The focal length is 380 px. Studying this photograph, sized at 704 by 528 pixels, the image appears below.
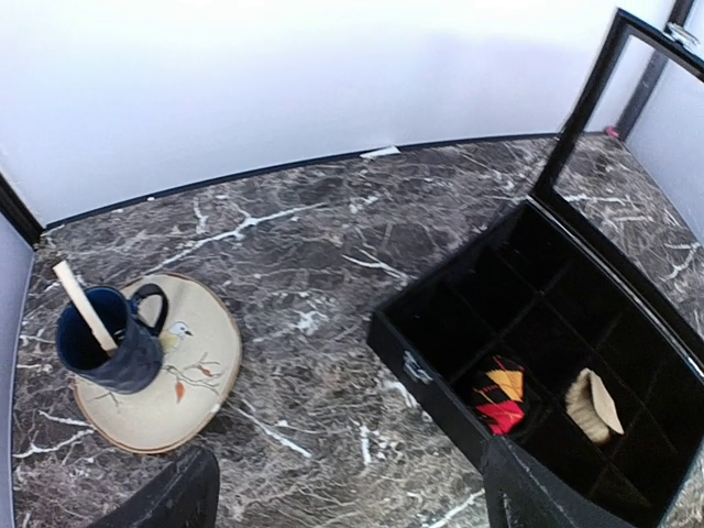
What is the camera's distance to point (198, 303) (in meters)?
0.387

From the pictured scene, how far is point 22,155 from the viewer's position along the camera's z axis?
390 millimetres

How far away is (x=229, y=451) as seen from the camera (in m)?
0.322

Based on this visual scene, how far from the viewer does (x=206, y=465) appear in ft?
0.281

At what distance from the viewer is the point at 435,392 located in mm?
301

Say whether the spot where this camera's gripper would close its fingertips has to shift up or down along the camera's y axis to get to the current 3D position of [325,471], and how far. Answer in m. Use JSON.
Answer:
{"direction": "down", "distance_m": 0.137}

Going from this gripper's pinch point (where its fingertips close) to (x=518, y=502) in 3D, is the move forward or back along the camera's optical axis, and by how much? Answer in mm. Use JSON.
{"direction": "back", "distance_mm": 23}

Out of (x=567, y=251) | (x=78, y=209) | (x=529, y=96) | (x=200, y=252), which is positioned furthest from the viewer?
(x=529, y=96)

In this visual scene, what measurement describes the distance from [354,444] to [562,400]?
0.703ft

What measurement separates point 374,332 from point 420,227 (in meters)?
0.182

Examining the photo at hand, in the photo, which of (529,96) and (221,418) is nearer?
(221,418)

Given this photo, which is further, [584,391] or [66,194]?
[66,194]

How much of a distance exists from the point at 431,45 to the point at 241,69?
10.06 inches

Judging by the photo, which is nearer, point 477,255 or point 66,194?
point 477,255

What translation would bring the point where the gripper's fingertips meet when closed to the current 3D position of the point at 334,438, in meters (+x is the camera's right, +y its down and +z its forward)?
(-0.010, 0.110, 0.241)

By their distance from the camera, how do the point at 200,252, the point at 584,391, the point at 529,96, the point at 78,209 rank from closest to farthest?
the point at 584,391 < the point at 200,252 < the point at 78,209 < the point at 529,96

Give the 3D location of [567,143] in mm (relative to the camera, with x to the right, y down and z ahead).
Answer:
(236, -128, 335)

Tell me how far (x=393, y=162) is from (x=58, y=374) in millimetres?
540

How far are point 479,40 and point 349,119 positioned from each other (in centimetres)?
22.6

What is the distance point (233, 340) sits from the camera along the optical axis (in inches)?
14.27

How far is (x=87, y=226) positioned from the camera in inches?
18.77

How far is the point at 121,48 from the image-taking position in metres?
0.339

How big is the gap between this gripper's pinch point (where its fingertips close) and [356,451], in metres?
0.263

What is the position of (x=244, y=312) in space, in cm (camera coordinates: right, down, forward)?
(-10.8, 5.2, 40.6)

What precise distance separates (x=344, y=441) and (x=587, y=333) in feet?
1.011

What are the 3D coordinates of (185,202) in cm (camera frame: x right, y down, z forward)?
(-22.2, -8.8, 49.7)

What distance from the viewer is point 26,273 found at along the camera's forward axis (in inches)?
18.41
